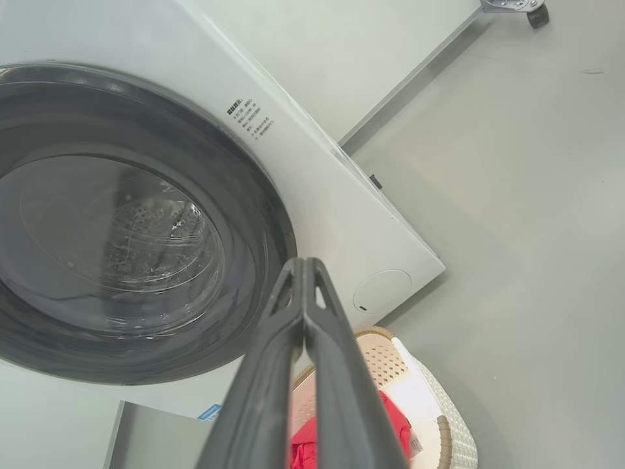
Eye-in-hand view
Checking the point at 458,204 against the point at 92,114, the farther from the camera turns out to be the point at 458,204.
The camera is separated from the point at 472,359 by 475 millimeters.
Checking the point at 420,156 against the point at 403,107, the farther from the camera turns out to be the point at 403,107.
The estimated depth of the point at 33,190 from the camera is 385 millimeters.
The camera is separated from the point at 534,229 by 522 millimeters.
